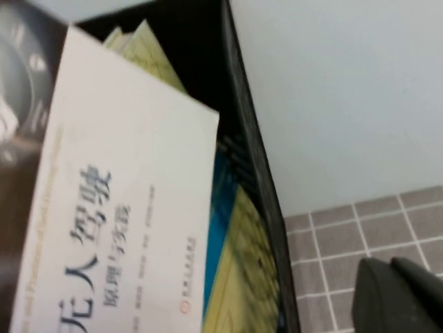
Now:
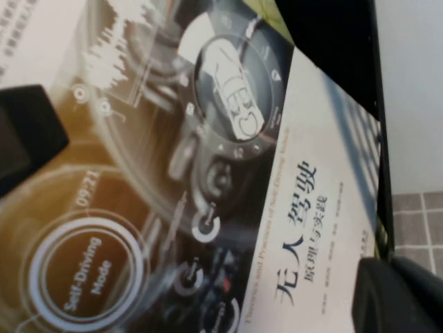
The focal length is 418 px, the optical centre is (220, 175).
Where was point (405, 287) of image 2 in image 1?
on the gripper
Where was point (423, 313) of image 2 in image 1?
on the gripper
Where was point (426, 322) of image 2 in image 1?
on the gripper
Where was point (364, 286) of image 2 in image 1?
on the gripper
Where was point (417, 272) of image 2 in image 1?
on the gripper
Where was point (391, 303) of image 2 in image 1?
on the gripper
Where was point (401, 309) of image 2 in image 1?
on the gripper
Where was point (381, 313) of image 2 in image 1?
on the gripper
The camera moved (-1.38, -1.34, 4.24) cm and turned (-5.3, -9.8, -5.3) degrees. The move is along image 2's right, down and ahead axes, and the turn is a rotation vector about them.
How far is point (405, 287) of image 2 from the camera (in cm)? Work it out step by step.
Same point in image 1: it moves with the camera, so can't triangulate
Depth ≈ 9.6 cm
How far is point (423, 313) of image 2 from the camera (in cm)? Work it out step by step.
Same point in image 1: it moves with the camera, so can't triangulate
Depth ≈ 8.6 cm
